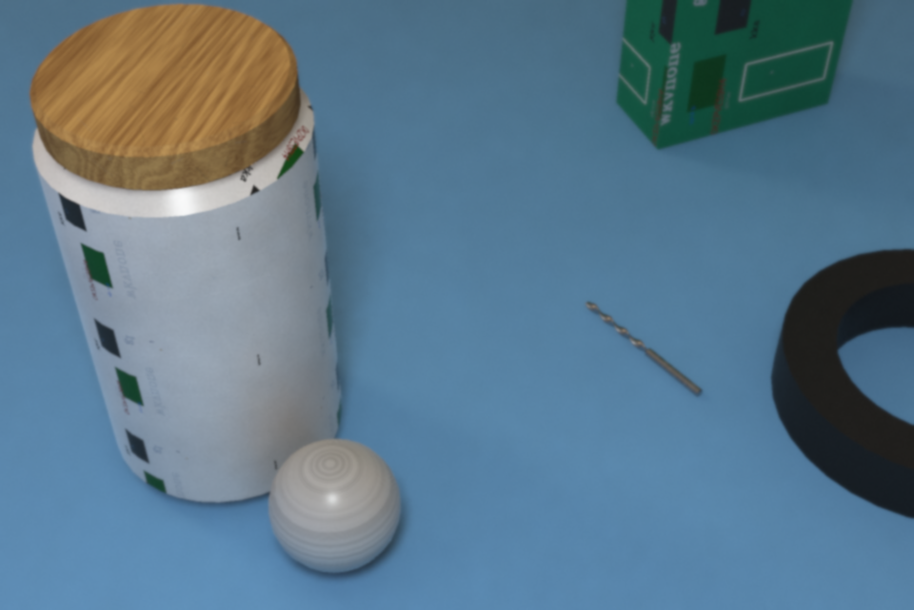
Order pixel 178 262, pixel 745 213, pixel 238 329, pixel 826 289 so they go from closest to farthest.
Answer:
pixel 178 262 < pixel 238 329 < pixel 826 289 < pixel 745 213

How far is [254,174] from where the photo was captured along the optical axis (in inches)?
13.94

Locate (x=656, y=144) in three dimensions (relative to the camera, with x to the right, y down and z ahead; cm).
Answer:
(9.1, -7.3, 58.2)

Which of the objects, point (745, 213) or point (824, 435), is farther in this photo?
point (745, 213)

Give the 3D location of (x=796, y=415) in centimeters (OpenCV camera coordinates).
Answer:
(12.1, 3.9, 45.3)

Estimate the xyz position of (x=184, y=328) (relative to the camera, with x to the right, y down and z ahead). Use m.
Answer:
(-0.080, 0.007, 0.376)

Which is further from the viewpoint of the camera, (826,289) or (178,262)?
(826,289)

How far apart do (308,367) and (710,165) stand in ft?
0.799

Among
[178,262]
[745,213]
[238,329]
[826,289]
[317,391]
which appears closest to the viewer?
[178,262]

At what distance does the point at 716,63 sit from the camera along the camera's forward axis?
0.562 metres

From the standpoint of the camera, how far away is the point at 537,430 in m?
0.464

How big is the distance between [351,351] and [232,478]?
85 millimetres

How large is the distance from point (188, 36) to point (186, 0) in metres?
0.323

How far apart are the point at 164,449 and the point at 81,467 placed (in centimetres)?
5.2

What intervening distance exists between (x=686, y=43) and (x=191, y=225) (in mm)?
277

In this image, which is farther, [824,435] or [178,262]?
[824,435]

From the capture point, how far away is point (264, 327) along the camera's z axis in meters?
0.387

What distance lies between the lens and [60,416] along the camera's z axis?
47.0cm

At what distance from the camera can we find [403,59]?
2.093 feet

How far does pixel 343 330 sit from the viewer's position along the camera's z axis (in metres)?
0.501

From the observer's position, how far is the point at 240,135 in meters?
0.342

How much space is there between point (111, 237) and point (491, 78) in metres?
0.309

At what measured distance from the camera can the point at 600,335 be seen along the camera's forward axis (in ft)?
1.636
